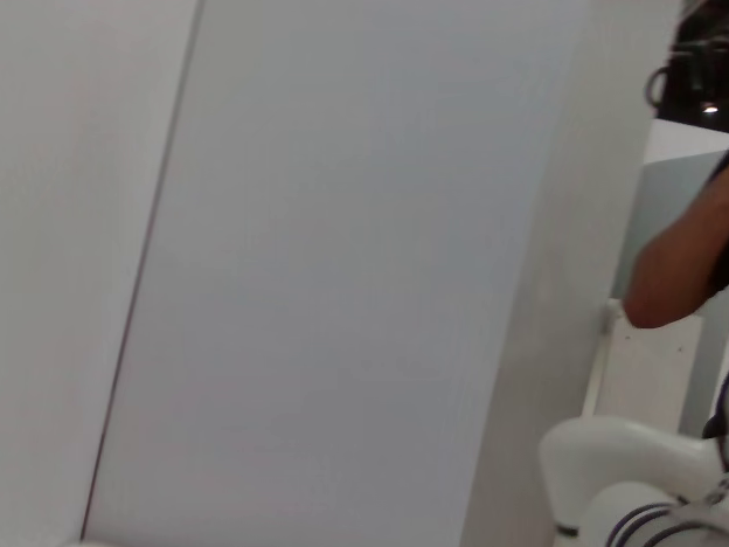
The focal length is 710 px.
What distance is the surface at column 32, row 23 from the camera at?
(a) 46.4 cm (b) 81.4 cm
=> (a) 46.4 cm
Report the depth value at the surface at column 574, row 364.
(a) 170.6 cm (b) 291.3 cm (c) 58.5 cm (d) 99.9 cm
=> (d) 99.9 cm
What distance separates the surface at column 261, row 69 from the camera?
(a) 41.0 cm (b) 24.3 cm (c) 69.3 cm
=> (c) 69.3 cm
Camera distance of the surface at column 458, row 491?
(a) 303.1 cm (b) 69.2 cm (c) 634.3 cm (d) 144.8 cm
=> (b) 69.2 cm
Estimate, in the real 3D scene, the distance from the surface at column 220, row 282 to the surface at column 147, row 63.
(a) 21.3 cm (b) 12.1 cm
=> (a) 21.3 cm
